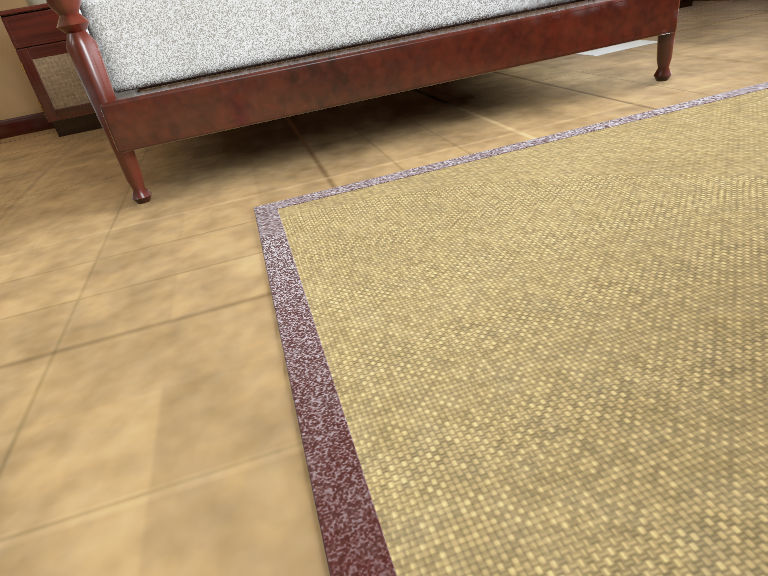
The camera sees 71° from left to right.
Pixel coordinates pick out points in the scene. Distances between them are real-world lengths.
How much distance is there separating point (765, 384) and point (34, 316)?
48.88 inches

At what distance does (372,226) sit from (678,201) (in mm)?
630

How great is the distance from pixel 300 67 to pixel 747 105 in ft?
4.227

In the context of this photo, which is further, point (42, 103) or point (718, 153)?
point (42, 103)

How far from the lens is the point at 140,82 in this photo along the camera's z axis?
1546 mm

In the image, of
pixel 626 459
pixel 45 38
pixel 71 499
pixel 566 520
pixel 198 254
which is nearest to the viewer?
pixel 566 520

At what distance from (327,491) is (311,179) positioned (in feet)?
3.759

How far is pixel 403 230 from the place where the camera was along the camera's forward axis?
3.830ft

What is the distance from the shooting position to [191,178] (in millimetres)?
1807

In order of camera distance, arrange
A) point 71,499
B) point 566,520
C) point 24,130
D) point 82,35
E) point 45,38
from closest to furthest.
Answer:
point 566,520
point 71,499
point 82,35
point 45,38
point 24,130

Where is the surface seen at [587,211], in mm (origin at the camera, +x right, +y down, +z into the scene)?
(417, -157, 1107)

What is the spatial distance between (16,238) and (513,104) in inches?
66.21

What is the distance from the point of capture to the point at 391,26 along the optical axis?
166.3 cm

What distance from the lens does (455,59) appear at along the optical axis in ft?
5.539

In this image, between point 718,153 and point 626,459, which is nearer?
point 626,459

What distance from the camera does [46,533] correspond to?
61.0 centimetres

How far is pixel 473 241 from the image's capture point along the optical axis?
107.0 cm

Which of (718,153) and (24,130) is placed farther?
(24,130)

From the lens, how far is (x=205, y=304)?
1023 mm

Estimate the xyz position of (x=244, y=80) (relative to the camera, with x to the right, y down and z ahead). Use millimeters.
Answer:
(-400, -595, 1551)

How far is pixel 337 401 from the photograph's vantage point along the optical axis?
72.1 centimetres

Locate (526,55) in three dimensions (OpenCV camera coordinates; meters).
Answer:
(0.460, -0.750, 1.744)

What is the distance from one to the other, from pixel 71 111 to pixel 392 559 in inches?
122.12
